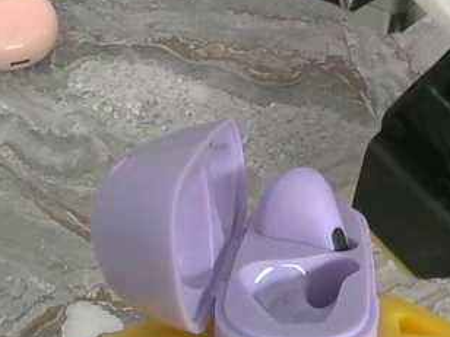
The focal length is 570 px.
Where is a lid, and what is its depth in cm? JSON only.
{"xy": [168, 207], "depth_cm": 6.3}
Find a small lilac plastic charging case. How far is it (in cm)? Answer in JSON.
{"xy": [181, 254], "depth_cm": 6.5}
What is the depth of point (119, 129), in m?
0.271
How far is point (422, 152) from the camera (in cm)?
17.9
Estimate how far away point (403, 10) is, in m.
0.192
